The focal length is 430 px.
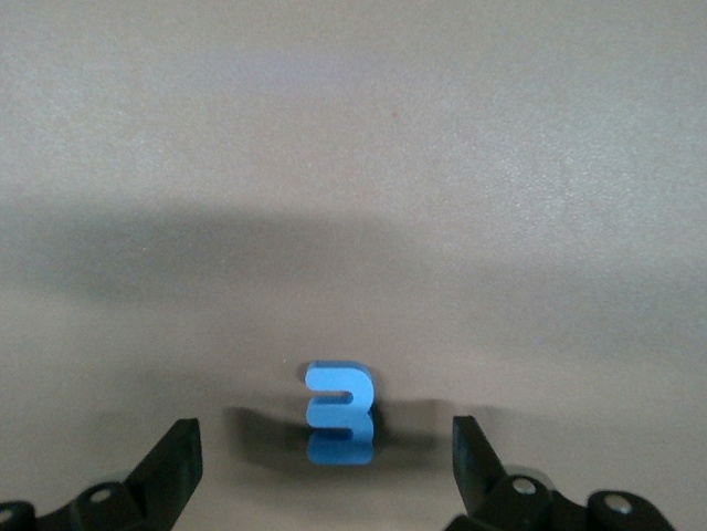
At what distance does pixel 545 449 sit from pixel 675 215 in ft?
0.316

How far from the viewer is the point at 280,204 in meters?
0.150

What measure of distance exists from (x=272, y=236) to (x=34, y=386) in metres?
0.107

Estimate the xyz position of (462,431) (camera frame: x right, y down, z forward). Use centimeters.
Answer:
(3.4, 5.2, 13.6)

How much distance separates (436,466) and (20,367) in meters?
0.160

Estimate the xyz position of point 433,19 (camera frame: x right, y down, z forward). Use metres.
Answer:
(0.026, -0.083, 0.142)

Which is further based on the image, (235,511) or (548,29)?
(235,511)

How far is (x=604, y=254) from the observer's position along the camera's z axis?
0.493 feet

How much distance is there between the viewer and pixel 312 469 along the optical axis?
0.529ft

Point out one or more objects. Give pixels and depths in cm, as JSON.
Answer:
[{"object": "small blue letter", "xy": [339, 413], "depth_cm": 15.0}]

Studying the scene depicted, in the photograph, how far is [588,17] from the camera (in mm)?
141

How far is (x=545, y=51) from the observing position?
14.3 centimetres

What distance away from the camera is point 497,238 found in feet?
0.492

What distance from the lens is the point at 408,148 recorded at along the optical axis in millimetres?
147

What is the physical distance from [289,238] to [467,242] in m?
0.063

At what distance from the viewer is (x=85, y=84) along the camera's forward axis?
0.146 m
